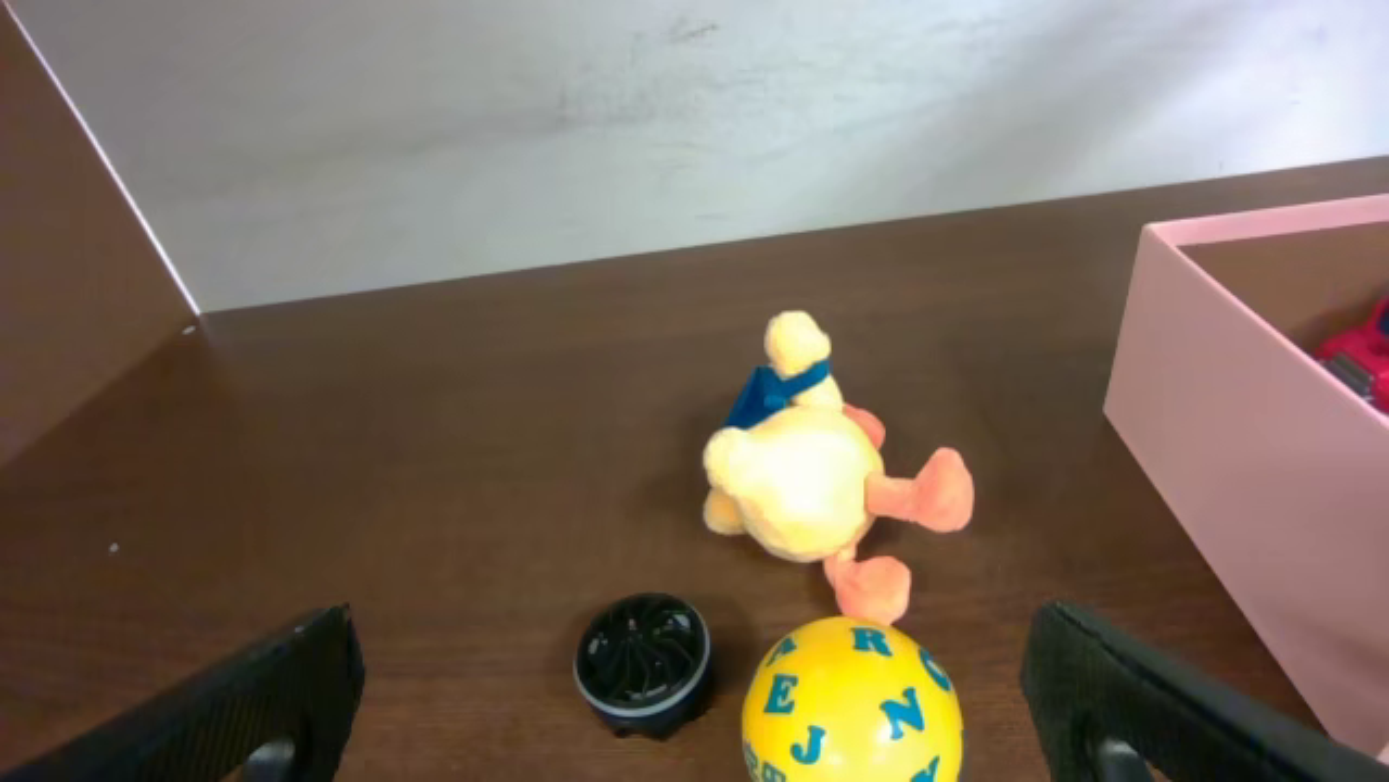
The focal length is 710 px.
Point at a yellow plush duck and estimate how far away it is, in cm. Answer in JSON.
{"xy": [804, 489], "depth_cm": 28.5}
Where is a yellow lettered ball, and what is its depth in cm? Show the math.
Position in the image: (851, 707)
Endpoints: (745, 699), (958, 699)
Size in the image = 958 - 745 = 213 px
True size ≈ 6.6 cm
Distance = focal length * true size / size in the image = 710 * 6.6 / 213 = 22.0 cm
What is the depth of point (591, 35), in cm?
53.3
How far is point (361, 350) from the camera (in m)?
0.561
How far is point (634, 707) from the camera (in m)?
0.246
